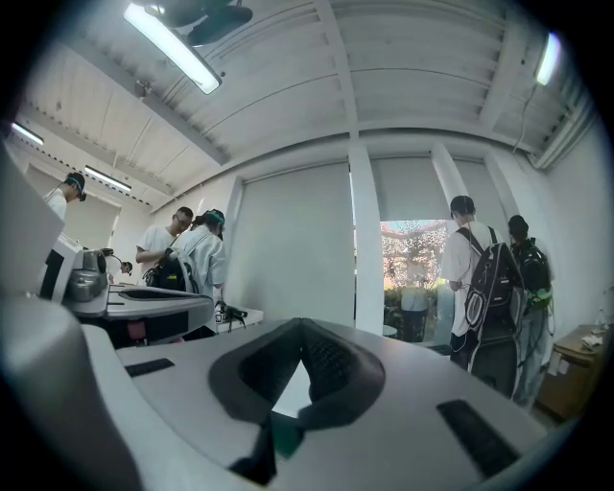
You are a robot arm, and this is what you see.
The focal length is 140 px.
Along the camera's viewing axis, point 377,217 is 1.12 m out.
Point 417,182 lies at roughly 1.17 m from the camera.
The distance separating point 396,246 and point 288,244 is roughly 1.02 m.
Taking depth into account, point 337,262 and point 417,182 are 1.16 m apart.
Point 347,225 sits 1.30 m from the camera.
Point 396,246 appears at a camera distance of 1.14 m.
